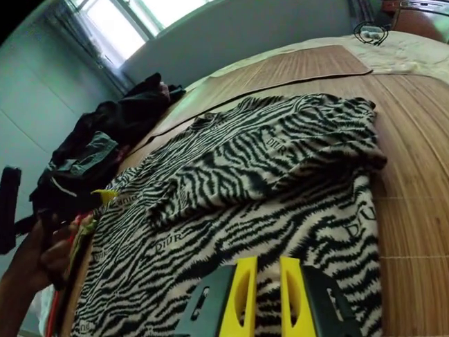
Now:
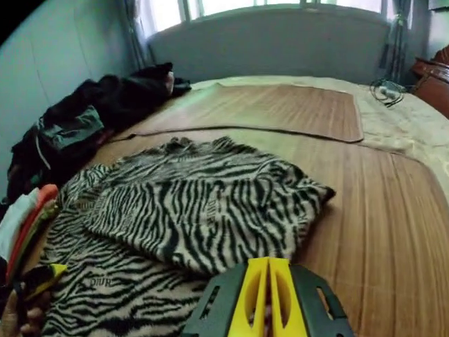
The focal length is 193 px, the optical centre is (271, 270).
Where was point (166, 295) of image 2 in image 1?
[252, 219]
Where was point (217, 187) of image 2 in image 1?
[265, 130]
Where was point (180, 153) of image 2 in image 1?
[209, 125]
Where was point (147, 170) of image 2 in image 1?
[181, 149]
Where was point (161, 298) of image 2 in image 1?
[247, 223]
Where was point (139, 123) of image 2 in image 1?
[152, 130]
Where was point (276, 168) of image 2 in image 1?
[311, 99]
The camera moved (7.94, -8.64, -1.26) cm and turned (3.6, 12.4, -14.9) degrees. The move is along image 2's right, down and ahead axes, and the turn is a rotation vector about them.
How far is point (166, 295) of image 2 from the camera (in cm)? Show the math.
Same point in image 1: (252, 219)
Lens distortion: too large to triangulate
Depth ≈ 22.2 cm
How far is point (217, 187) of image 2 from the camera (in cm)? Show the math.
Same point in image 1: (265, 130)
Lens distortion: too large to triangulate
Depth ≈ 30.5 cm
